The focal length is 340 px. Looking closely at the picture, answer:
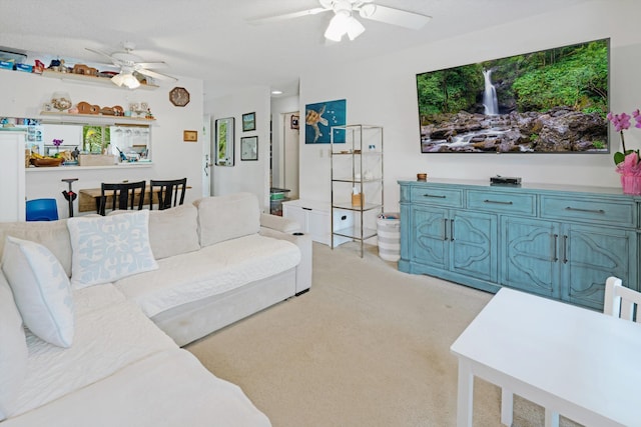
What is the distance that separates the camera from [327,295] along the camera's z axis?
3.04 m

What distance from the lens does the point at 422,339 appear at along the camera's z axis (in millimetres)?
2316

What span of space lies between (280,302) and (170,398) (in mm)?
1815

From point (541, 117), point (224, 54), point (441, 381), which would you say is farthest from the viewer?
point (224, 54)

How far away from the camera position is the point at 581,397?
38.4 inches

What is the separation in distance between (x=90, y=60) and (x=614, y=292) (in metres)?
5.81

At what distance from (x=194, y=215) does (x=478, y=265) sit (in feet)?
8.33

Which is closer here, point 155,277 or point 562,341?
point 562,341

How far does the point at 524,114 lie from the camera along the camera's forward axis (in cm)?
298

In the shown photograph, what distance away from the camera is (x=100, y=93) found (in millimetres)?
4691

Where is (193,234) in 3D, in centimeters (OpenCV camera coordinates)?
(-101, 17, 273)

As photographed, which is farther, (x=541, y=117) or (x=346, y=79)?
(x=346, y=79)

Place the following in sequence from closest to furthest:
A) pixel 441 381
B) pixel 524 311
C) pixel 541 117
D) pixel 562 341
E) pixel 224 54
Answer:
1. pixel 562 341
2. pixel 524 311
3. pixel 441 381
4. pixel 541 117
5. pixel 224 54

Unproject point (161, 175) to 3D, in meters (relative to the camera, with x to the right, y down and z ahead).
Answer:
(-2.47, -0.59, 5.32)

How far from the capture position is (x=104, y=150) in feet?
15.9

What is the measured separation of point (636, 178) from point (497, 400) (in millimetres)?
1868

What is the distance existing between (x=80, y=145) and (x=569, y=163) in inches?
225

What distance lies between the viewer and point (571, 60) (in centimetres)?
263

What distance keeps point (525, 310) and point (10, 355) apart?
6.25ft

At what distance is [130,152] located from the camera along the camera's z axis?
5.04 metres

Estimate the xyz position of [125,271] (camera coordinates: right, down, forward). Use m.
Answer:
(-1.23, 0.37, 2.16)

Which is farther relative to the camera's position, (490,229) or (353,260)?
(353,260)

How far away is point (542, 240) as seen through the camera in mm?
2746
